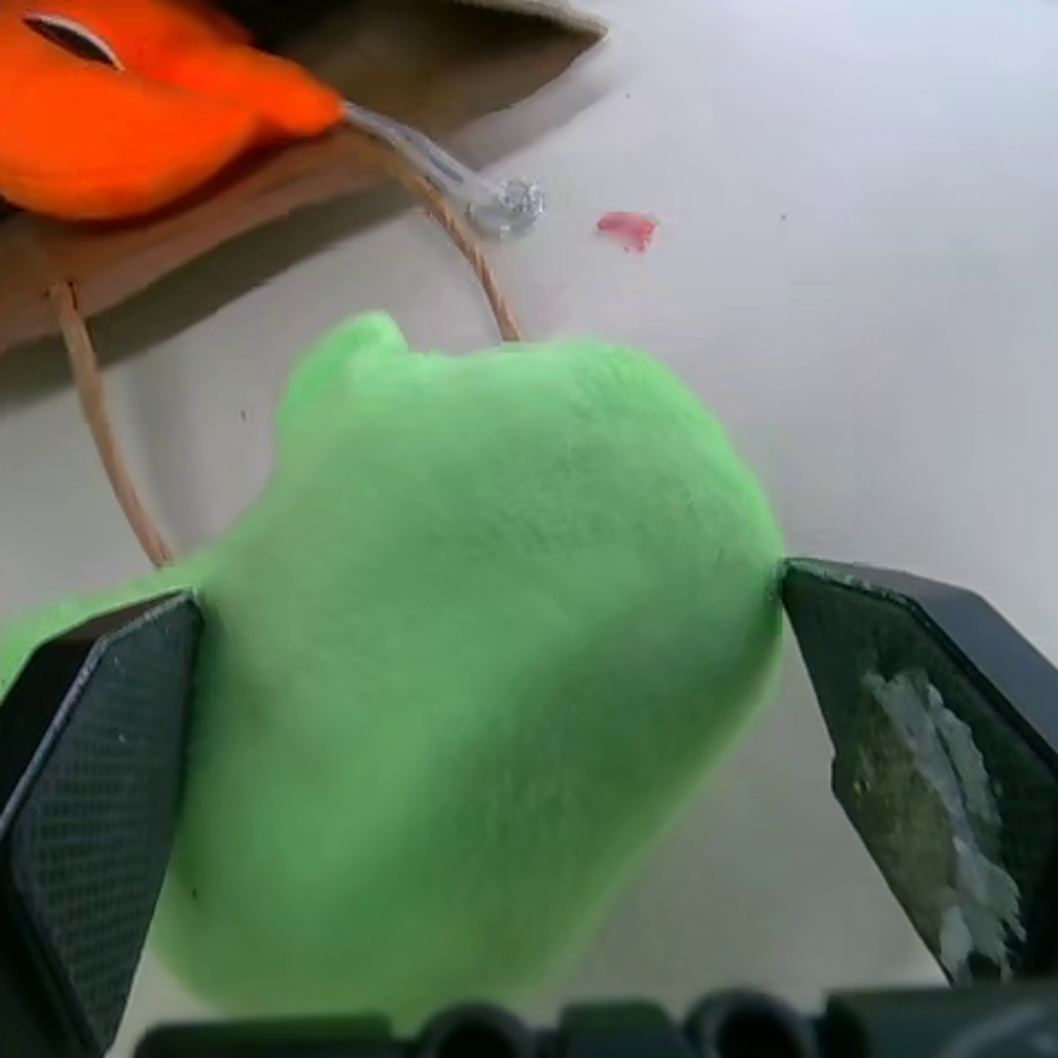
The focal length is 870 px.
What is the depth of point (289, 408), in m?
0.11
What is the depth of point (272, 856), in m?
0.09
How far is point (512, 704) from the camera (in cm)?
8.7
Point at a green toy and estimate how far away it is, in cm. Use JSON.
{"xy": [474, 664], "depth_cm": 8.8}
